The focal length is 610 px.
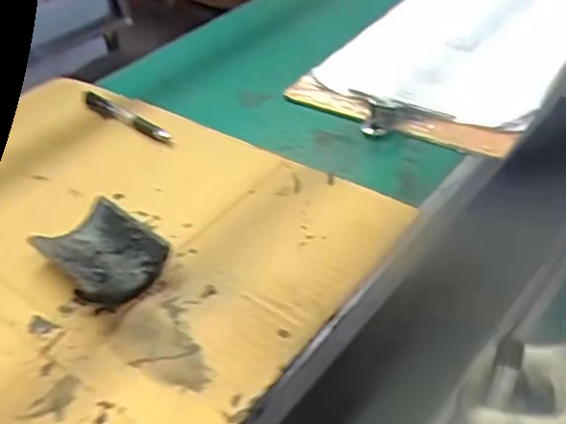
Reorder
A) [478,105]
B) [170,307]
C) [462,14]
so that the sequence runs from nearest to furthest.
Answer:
[170,307] < [462,14] < [478,105]

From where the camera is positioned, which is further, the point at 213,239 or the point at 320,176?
the point at 320,176

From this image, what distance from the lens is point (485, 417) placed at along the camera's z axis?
346 millimetres

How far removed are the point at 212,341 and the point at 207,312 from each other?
0.082 feet

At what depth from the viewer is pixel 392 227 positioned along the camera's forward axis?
456 mm

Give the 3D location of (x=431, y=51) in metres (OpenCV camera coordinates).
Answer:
(0.264, -0.286, 1.080)

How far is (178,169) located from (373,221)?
19.3 cm

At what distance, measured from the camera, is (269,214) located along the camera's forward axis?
0.490 m

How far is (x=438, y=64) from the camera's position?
1.112 metres

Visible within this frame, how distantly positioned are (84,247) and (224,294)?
12.0cm

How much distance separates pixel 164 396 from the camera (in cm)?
35.8

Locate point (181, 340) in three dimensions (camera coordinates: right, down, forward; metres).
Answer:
(-0.065, 0.082, 0.390)

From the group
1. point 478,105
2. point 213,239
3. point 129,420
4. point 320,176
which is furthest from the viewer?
point 478,105

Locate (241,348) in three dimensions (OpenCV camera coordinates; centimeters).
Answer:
(-2.6, 8.6, 38.2)

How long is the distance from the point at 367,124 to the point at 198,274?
24.5cm

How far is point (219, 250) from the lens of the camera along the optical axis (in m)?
0.458

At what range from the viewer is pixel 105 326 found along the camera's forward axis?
0.409 metres

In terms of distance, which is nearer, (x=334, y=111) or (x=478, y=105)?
(x=334, y=111)

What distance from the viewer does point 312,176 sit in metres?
0.518

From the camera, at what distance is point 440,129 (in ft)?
1.820

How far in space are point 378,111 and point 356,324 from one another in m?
0.242

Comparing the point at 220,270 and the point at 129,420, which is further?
the point at 220,270

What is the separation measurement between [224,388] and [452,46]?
857 mm
